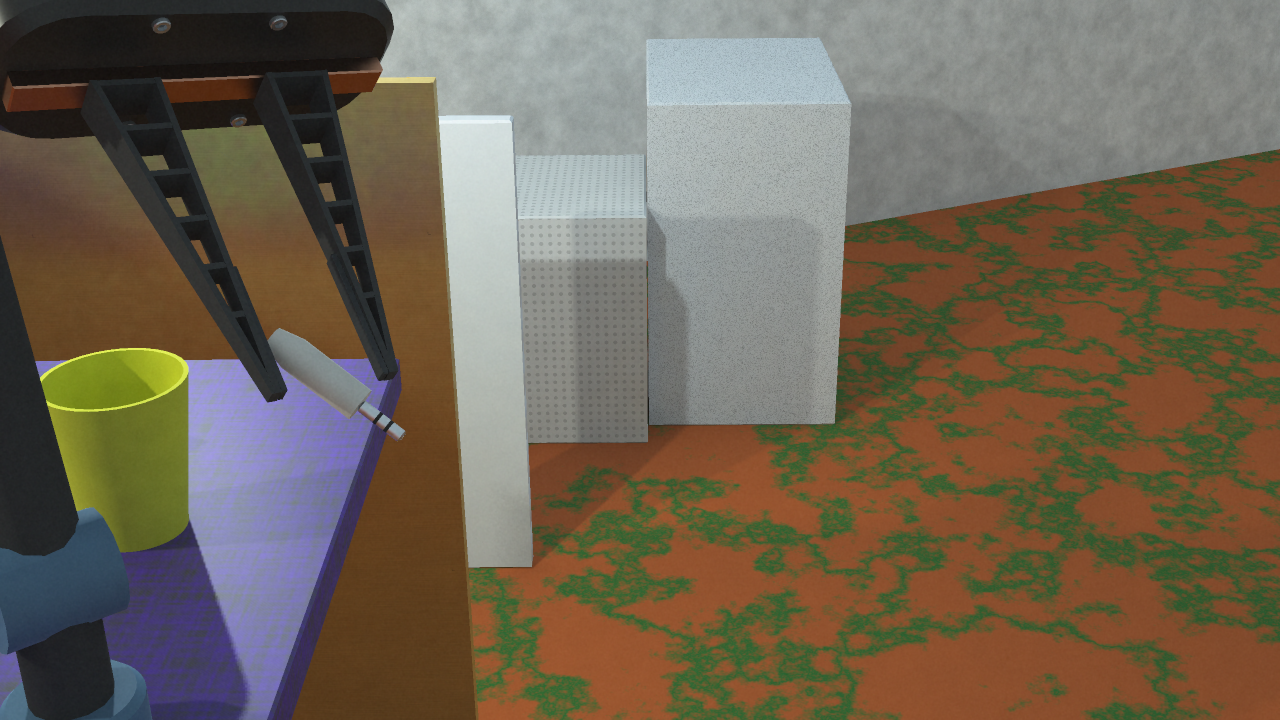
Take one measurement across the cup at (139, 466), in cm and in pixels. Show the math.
Actual span: about 12.7 cm
Edge pixels: (107, 350), (161, 544)
Apparent span = sqrt((161 - 107)^2 + (544 - 350)^2) = 201 px
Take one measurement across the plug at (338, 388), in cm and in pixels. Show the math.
Actual span: about 4.3 cm
Edge pixels: (271, 337), (402, 437)
Apparent span = sqrt((402 - 271)^2 + (437 - 337)^2) = 165 px
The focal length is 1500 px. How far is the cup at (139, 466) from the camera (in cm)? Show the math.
Depth = focal length * actual span / apparent span = 1500 * 12.7 / 201 = 94.8 cm
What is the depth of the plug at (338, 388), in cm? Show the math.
Depth = focal length * actual span / apparent span = 1500 * 4.3 / 165 = 39.1 cm
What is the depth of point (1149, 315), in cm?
357.3
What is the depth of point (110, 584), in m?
0.699
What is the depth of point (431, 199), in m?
1.349
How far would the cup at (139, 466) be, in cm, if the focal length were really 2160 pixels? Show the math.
Depth = focal length * actual span / apparent span = 2160 * 12.7 / 201 = 136.5 cm
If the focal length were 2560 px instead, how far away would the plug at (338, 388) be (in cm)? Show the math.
Depth = focal length * actual span / apparent span = 2560 * 4.3 / 165 = 66.7 cm
